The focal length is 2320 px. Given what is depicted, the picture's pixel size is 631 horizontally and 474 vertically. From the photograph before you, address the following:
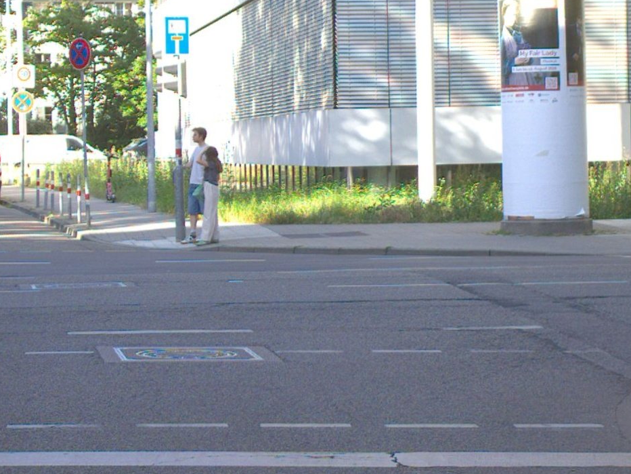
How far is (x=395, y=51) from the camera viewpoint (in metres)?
47.1

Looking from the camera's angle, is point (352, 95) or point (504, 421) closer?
point (504, 421)

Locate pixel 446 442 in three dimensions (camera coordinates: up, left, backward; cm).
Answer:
(-107, -69, -1226)

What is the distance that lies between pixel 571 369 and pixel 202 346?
295cm

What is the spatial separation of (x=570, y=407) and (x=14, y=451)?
3756 millimetres

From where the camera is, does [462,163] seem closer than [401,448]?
No

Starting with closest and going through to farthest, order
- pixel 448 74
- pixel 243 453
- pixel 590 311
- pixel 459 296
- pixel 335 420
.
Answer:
pixel 243 453 → pixel 335 420 → pixel 590 311 → pixel 459 296 → pixel 448 74

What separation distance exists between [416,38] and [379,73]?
104 cm

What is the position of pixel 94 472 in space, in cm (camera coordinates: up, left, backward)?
(-111, 105, -1097)

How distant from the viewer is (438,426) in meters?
12.8

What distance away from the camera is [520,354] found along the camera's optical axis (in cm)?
1691

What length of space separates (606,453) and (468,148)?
35311mm

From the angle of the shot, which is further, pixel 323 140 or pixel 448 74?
pixel 323 140

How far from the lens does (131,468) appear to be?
36.8 feet

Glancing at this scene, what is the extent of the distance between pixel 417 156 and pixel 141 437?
35.1 meters

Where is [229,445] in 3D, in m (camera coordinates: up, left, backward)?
(-1.07, 0.44, -12.01)

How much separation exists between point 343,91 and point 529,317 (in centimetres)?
2925

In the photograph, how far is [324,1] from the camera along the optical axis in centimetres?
5082

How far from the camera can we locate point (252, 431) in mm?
12624

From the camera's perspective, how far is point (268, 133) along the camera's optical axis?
6121 cm

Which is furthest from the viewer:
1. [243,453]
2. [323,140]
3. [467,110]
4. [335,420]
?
[323,140]

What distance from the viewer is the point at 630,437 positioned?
12641 millimetres

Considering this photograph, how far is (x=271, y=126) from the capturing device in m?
61.2
